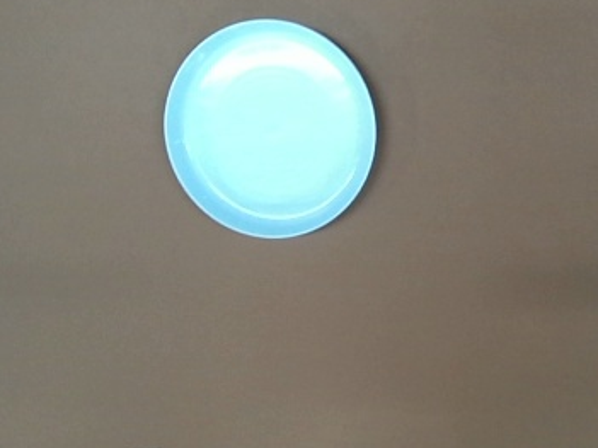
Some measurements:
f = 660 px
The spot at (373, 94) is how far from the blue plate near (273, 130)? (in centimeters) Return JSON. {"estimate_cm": 9.4}
